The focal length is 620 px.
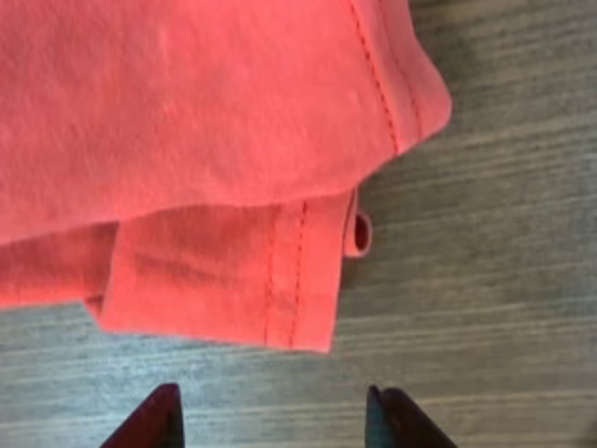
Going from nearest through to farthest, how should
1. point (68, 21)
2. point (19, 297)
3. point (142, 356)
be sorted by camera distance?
point (68, 21) → point (19, 297) → point (142, 356)

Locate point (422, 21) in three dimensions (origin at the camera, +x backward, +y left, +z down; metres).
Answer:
(-0.127, -0.026, -0.043)

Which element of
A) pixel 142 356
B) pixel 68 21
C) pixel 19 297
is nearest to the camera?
pixel 68 21

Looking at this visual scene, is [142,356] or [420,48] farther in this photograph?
[142,356]

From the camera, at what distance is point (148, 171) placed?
0.124 meters

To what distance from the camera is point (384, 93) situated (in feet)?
0.374

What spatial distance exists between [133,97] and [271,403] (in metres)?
0.093

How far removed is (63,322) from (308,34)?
0.109m

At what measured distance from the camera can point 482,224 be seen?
14.2cm

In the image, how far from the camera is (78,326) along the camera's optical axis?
170mm

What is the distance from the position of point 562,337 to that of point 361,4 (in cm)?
9.5

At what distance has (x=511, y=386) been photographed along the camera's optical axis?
0.158 m

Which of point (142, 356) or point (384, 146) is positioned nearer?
point (384, 146)

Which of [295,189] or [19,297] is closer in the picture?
[295,189]

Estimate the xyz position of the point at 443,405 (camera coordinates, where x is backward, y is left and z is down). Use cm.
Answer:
(-16.3, -3.7, 4.7)

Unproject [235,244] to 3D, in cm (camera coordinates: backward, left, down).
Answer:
(-13.1, 1.4, 0.4)

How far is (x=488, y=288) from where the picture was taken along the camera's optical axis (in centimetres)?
14.8

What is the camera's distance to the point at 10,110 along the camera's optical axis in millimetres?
123

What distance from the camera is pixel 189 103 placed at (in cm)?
11.9

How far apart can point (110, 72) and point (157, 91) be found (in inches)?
0.40

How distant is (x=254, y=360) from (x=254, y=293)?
0.040 metres

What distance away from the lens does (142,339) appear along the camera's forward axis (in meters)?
0.169

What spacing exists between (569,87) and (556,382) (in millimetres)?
74
